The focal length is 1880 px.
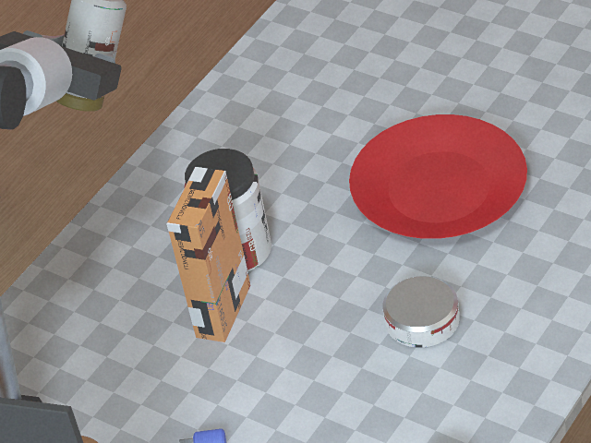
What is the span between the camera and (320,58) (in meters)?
2.487

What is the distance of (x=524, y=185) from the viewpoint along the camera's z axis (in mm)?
2237

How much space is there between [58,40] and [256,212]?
305 millimetres

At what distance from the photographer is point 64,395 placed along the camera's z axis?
2.132 meters

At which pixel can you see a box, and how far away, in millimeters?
[209, 254], 2067 millimeters

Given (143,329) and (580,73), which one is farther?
(580,73)

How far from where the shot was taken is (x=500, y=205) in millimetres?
2230

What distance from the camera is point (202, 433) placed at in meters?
2.037

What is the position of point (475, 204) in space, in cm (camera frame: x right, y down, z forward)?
(21.5, -2.0, 225.4)

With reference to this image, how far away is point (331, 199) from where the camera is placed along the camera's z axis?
229.7cm

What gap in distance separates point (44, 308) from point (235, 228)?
266 millimetres

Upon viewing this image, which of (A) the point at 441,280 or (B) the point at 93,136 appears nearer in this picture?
(A) the point at 441,280

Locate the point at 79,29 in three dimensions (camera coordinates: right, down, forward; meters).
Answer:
(-0.236, -0.210, 2.055)

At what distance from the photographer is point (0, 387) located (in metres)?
1.899

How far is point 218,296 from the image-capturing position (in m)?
2.114

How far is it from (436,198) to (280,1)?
0.459 meters

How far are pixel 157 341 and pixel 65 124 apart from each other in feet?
5.566

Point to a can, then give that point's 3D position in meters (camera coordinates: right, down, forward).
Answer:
(421, 311), at (0.141, 0.101, 2.104)

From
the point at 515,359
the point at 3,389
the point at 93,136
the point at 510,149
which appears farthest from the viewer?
the point at 93,136
